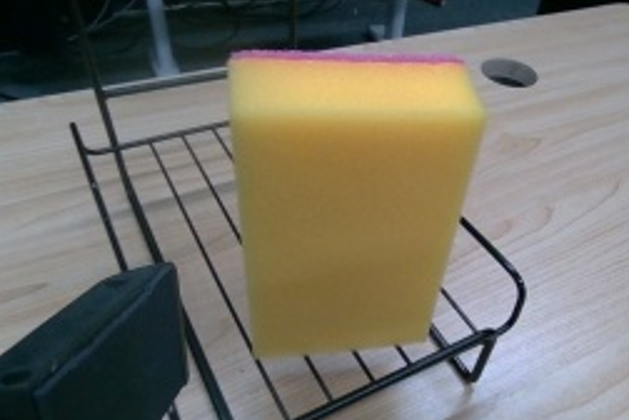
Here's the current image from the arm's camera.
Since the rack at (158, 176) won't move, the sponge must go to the left in the image to meet it.
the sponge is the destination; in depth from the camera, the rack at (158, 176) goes closer
